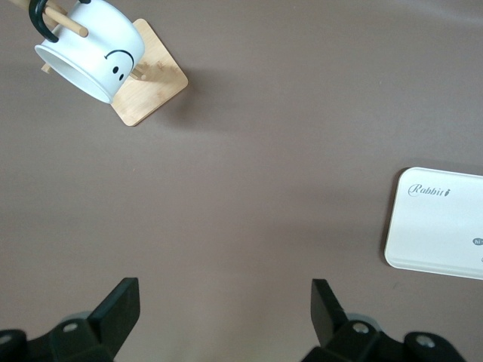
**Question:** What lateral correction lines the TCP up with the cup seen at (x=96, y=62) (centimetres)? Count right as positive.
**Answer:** -15.3

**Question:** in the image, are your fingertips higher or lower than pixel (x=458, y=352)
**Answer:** higher

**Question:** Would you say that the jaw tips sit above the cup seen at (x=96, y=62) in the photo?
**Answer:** no

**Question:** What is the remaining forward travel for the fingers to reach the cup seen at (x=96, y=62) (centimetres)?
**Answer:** 17.3

